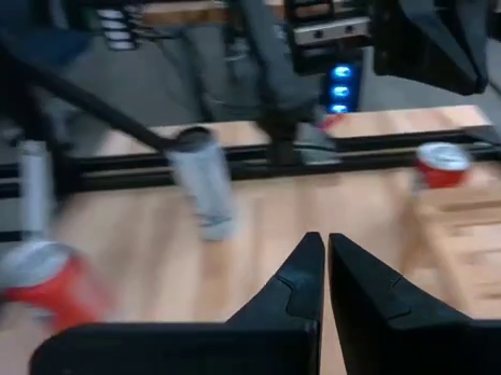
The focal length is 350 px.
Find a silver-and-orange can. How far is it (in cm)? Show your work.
Position in the image: (45, 279)
Endpoints: (8, 254), (107, 317)
Size in the image = sqrt((107 - 8)^2 + (317 - 254)^2) = 117 px
True size: about 11.5 cm
Distance from the camera = focal length * true size / size in the image = 350 * 11.5 / 117 = 34.4 cm
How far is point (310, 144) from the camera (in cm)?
59.9
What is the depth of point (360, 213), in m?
0.525
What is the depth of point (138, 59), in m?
2.479
